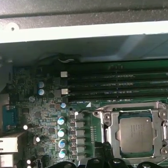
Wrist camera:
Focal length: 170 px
whats closer to the camera the metal wall at (92, 29) or the cpu cover at (161, 112)
Reply in plain English.
Answer:
Between the metal wall at (92, 29) and the cpu cover at (161, 112), the lens is nearest to the metal wall.
How far into the scene is the point at (160, 105), counting from the camera (cm)? Reply in plain English.
Answer:
The point at (160, 105) has a depth from the camera of 20.8 centimetres.
Guess how far the point at (58, 39) is from the lens. (Unit: cm) Reply in plain English.
Answer:
From the viewpoint of this photo, the point at (58, 39) is 7.2 centimetres away.
the point at (107, 93) vs the point at (119, 158), which is further away
Reply in plain English.
Answer:
Depth comparison of the point at (107, 93) and the point at (119, 158): the farther is the point at (107, 93).
Which is the more faraway one, the point at (112, 89) or the point at (152, 39)? Reply in plain English.
Answer:
As for the point at (112, 89) and the point at (152, 39), the farther away is the point at (112, 89).
The point at (141, 72) — depth (cm)? Reply in plain English.
Answer:
The point at (141, 72) appears at a camera distance of 21.1 centimetres.
